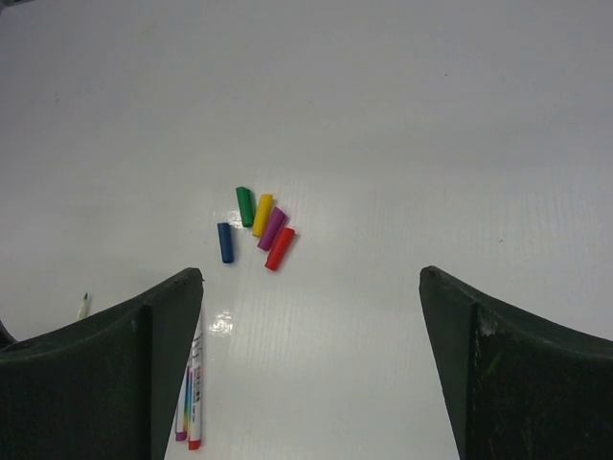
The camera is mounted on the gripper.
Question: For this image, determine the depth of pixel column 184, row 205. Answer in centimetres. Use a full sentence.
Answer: The range from the camera to pixel column 184, row 205 is 40.3cm.

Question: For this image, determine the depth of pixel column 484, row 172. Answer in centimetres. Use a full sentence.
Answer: The range from the camera to pixel column 484, row 172 is 30.7cm.

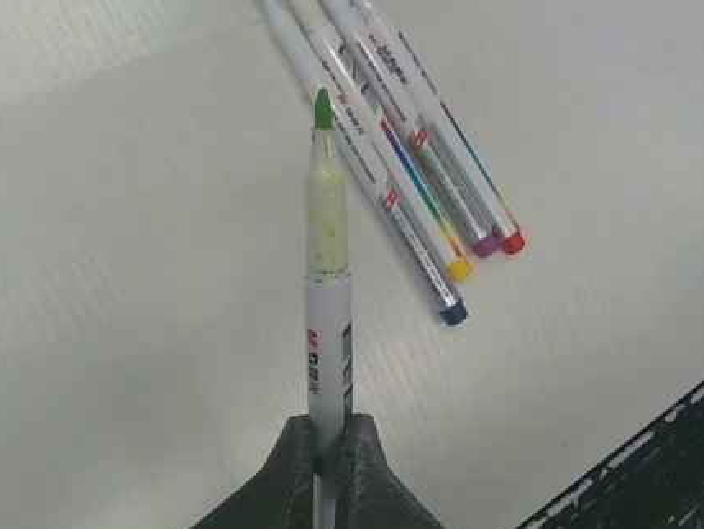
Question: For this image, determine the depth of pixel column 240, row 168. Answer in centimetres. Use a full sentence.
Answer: The range from the camera to pixel column 240, row 168 is 21.2cm.

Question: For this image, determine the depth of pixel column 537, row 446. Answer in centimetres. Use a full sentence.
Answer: The range from the camera to pixel column 537, row 446 is 25.4cm.

